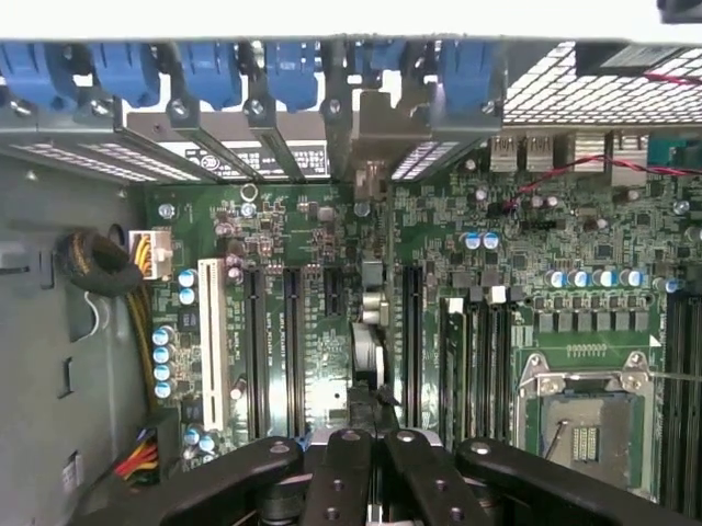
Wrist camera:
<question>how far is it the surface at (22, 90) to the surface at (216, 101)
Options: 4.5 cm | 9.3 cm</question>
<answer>4.5 cm</answer>
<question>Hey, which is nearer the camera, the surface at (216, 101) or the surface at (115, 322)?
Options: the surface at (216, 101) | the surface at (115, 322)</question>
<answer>the surface at (216, 101)</answer>
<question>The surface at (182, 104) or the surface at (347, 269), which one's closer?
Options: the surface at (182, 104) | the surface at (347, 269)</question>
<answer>the surface at (182, 104)</answer>
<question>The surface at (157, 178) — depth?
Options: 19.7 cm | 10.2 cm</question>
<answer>19.7 cm</answer>
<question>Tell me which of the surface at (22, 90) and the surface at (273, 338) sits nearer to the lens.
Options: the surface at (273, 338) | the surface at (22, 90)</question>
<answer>the surface at (22, 90)</answer>
